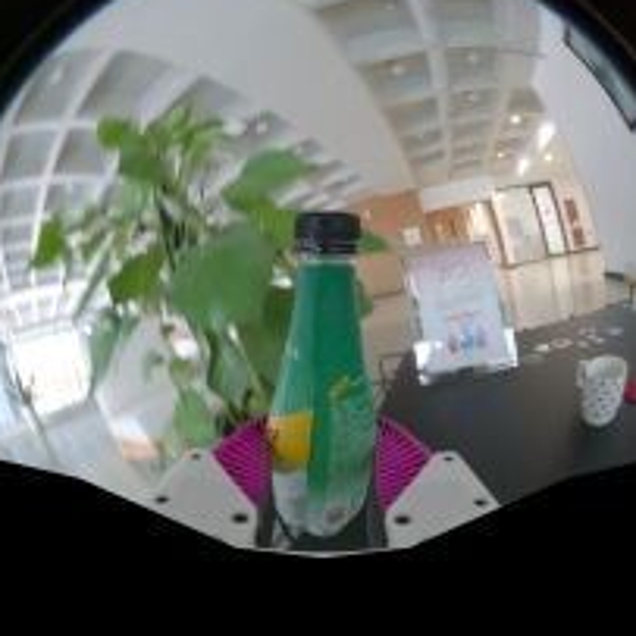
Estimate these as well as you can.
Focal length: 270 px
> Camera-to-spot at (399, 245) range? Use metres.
7.11 meters
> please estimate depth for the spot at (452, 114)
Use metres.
3.19 meters
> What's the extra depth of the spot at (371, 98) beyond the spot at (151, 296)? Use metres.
2.08 meters
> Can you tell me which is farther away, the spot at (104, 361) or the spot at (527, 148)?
the spot at (527, 148)
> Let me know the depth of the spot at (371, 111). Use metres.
2.85 meters
